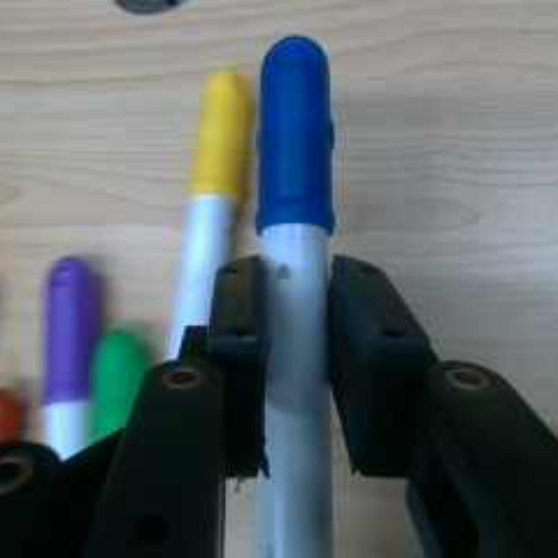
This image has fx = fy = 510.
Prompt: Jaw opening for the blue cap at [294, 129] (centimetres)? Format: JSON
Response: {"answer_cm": 1.7}

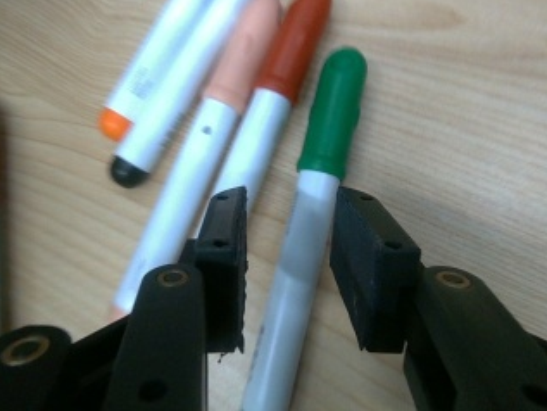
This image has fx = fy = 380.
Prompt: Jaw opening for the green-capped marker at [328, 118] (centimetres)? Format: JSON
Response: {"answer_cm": 1.6}

